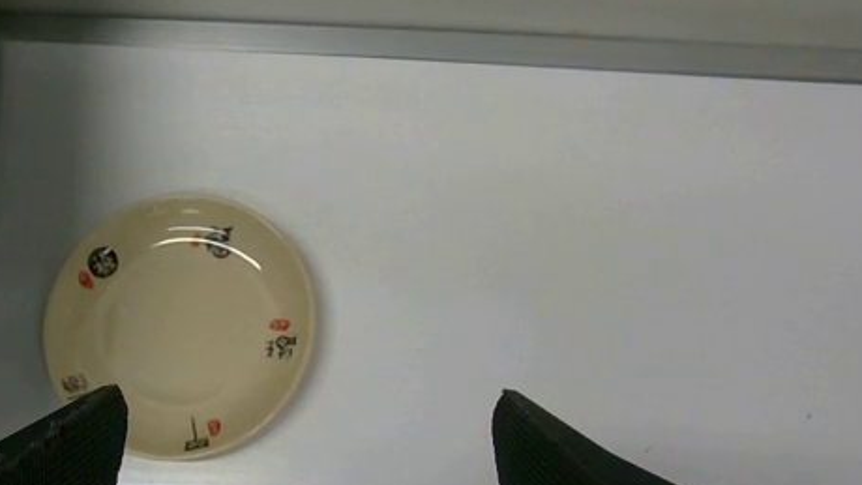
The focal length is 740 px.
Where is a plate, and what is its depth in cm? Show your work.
Location: (182, 304)
Endpoints: (79, 243), (283, 402)
Apparent size = √((283 - 79)² + (402 - 243)²) = 259 px
Actual size ≈ 14.9 cm
Depth = focal length · actual size / apparent size = 740 · 14.9 / 259 = 42.6 cm
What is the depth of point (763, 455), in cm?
39.5
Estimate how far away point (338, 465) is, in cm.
39.8
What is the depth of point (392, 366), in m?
0.41
